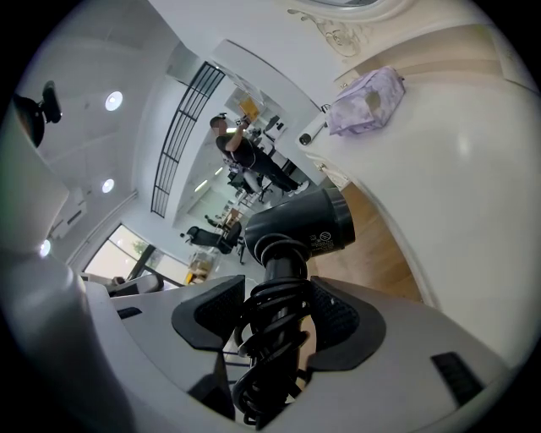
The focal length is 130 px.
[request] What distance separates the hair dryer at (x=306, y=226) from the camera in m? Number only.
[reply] 0.12
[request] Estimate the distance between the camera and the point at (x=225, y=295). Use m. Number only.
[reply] 0.08
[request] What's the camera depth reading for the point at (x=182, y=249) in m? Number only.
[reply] 4.04
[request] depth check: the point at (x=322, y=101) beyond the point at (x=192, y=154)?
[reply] No
